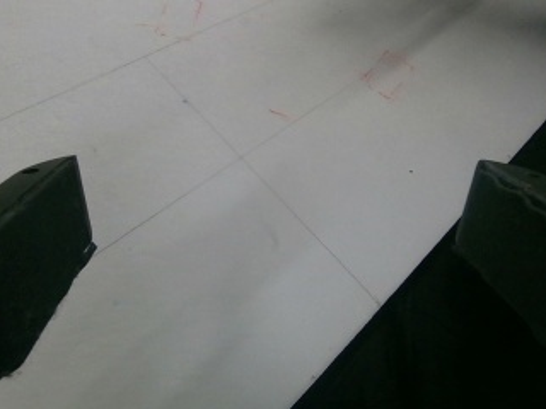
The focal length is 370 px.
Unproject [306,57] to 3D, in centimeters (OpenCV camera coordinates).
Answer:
(2.3, -10.3, 26.0)

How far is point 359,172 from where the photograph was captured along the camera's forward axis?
8.84 inches

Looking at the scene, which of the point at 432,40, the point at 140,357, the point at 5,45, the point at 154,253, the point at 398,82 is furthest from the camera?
the point at 432,40

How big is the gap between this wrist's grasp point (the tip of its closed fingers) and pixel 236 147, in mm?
110

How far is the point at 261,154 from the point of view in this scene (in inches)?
8.43

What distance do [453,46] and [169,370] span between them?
311 millimetres

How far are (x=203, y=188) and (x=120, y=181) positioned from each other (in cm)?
4.3

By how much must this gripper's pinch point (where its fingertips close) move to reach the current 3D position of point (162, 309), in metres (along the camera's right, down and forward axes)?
(-0.048, 0.051, 0.055)

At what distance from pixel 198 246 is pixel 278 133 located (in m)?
0.086

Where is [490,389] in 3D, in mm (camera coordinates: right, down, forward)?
(104, 89, 183)

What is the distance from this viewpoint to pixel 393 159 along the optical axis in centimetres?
23.6

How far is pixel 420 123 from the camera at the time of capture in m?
0.257

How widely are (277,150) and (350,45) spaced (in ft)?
0.386

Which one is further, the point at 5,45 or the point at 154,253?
the point at 5,45

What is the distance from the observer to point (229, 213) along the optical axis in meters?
0.192

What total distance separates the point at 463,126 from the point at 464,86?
1.68 inches

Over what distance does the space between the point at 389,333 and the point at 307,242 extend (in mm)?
59

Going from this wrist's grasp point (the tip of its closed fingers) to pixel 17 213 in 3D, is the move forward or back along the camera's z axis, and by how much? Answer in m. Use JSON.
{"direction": "back", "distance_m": 0.047}

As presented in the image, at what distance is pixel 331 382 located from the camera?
0.169 meters

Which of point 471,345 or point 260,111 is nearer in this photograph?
point 471,345

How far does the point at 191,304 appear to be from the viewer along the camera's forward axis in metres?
0.167

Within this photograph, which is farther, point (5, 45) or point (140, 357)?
point (5, 45)

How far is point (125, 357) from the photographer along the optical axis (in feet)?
0.494

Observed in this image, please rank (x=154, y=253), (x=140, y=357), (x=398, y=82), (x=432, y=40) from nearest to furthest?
(x=140, y=357)
(x=154, y=253)
(x=398, y=82)
(x=432, y=40)

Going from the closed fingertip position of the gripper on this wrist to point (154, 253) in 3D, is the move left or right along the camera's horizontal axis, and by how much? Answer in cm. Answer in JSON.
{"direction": "left", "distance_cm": 5.5}

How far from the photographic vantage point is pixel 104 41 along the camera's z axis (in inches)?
8.84

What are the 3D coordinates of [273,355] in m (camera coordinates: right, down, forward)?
(0.000, 0.068, 0.166)
